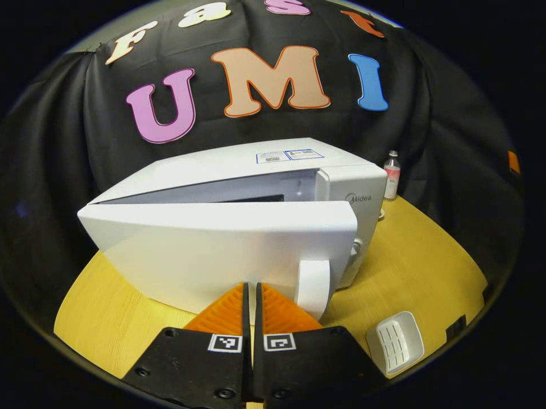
Q: Find the distance between the microwave door @ (223, 250) and the camera.
A: 120mm
Q: Give an estimate of the distance between the handle @ (312, 283) and the microwave door @ (223, 250).
A: 67mm
Q: Can you tell how far the spot at pixel (260, 194) is from the camera?
A: 177mm
Q: How far is the spot at pixel (298, 324) to the spot at pixel (260, 194)?
A: 132mm
Q: Compared to the spot at pixel (298, 324), how much farther from the lens is the handle @ (312, 283)?
A: 26mm
Q: Is the spot at pixel (376, 255) nearer the camera than the spot at pixel (189, 85) is?
A: yes
Q: depth check: the spot at pixel (112, 230) vs the spot at pixel (154, 296), which is farther
A: the spot at pixel (154, 296)
Q: Depth to the spot at pixel (327, 216), please.
A: 109mm
